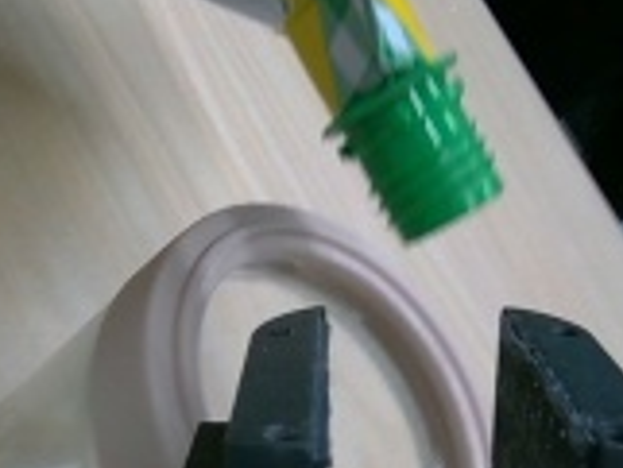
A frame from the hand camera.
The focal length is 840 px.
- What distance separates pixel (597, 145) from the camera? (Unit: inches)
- 77.6 in.
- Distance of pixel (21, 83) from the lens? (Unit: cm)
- 26.4 cm.
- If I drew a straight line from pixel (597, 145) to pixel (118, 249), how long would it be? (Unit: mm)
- 1876 mm.
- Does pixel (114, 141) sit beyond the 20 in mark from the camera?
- No.
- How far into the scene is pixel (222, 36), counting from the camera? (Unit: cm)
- 35.4 cm.
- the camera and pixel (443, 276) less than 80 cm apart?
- Yes.
